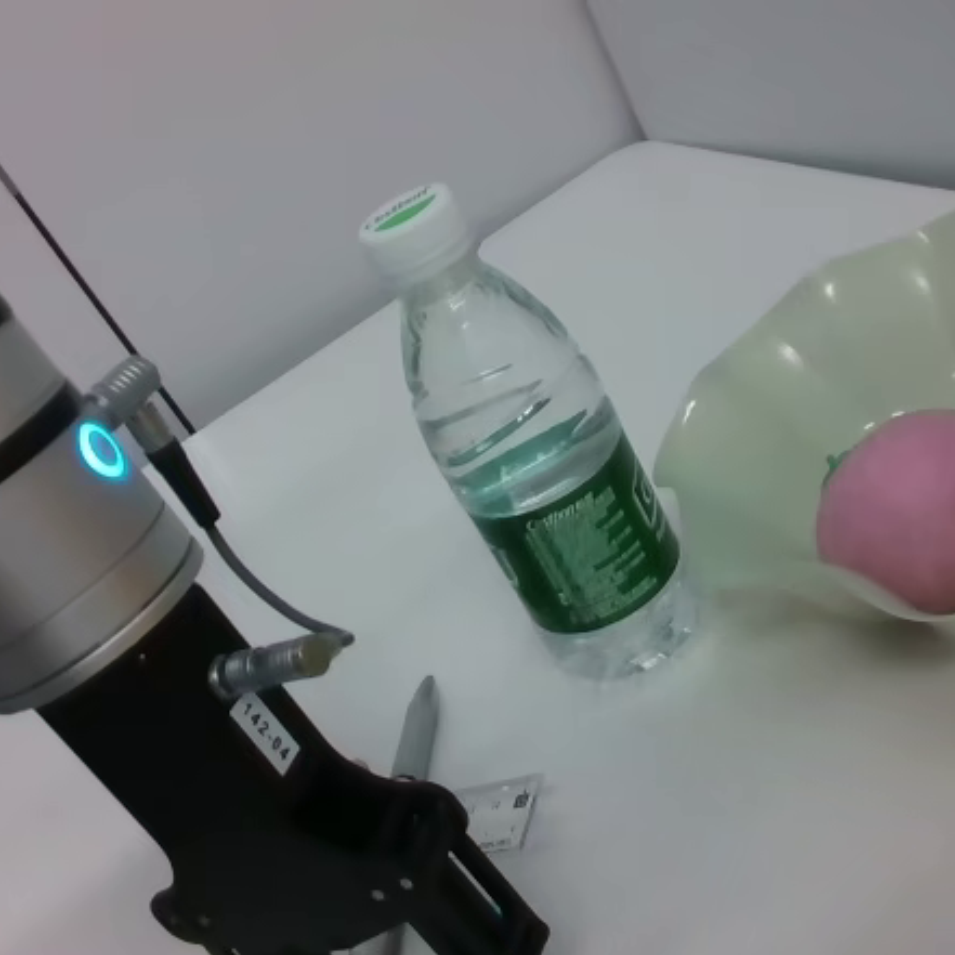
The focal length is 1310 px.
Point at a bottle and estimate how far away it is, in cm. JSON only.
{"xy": [544, 479], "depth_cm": 41.1}
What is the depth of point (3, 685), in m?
0.291
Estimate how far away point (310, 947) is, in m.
0.336
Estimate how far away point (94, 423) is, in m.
0.298
